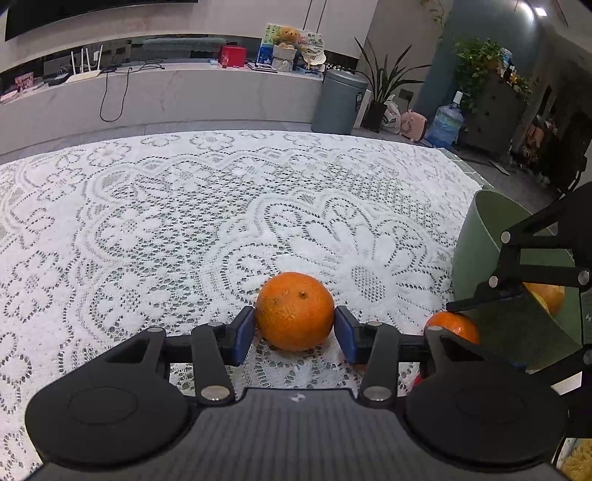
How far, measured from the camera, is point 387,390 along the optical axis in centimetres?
6.0

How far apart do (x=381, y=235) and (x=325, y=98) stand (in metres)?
1.433

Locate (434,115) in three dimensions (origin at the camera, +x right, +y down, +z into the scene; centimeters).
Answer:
(136.7, -131.4, 229.2)

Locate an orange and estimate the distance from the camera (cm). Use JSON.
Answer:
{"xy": [295, 310], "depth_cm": 14.2}

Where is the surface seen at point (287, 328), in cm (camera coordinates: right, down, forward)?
(-0.5, 4.2, 14.0)

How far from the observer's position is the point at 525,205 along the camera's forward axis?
77.60 inches

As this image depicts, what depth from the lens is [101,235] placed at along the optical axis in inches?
7.40

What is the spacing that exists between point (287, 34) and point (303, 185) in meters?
1.611

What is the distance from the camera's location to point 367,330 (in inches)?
4.46

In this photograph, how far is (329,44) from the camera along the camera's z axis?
152.4cm

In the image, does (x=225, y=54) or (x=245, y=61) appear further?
(x=245, y=61)

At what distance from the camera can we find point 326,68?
1.565 meters

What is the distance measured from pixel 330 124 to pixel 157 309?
5.142 ft

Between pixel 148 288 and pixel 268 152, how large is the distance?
239 millimetres

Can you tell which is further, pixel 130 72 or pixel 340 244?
pixel 130 72

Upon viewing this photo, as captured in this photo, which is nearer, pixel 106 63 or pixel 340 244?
pixel 340 244

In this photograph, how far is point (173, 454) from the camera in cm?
3.8

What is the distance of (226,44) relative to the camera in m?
1.310

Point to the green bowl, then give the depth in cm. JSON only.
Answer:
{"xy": [481, 229], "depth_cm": 17.3}
